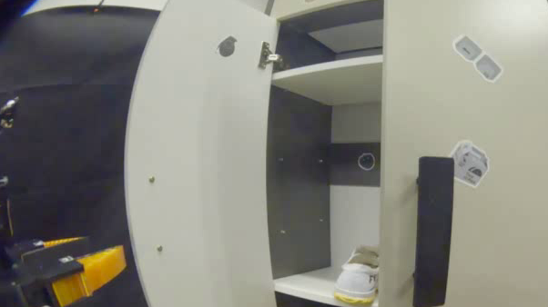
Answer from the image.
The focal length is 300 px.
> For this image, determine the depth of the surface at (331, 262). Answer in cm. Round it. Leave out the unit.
72
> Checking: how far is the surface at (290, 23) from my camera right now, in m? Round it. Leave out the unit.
0.58
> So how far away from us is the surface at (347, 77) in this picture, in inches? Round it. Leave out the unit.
20
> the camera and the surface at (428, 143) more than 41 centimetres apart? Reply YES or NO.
NO
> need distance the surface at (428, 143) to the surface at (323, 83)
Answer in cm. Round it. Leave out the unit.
32
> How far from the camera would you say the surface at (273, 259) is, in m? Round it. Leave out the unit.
0.53
